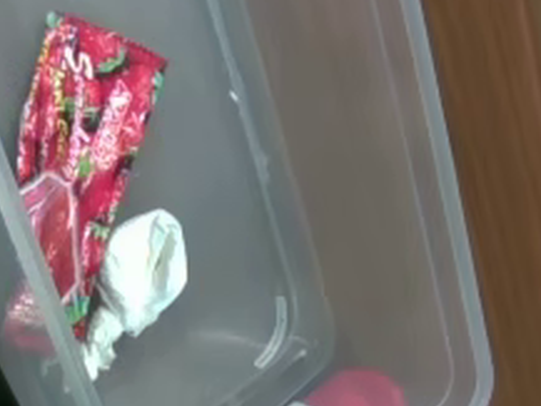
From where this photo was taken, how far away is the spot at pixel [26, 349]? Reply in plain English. The range from the camera to the spot at pixel [26, 349] is 0.258 m.
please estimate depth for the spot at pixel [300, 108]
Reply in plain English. By my estimate, the spot at pixel [300, 108] is 0.390 m from the camera.
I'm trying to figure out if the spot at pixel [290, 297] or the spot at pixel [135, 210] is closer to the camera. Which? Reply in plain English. Between the spot at pixel [290, 297] and the spot at pixel [135, 210], the one closer to the camera is the spot at pixel [135, 210].
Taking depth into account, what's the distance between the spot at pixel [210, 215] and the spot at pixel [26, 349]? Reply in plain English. From the spot at pixel [210, 215] to the spot at pixel [26, 349] it is 0.151 m.
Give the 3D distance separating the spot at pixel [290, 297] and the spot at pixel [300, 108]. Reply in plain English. The distance from the spot at pixel [290, 297] to the spot at pixel [300, 108] is 0.100 m.
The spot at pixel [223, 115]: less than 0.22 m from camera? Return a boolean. false
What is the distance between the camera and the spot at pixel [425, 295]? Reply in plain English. The distance between the lens and the spot at pixel [425, 295] is 0.370 m.
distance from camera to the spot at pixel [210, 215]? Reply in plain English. The scene depth at the spot at pixel [210, 215] is 0.393 m.
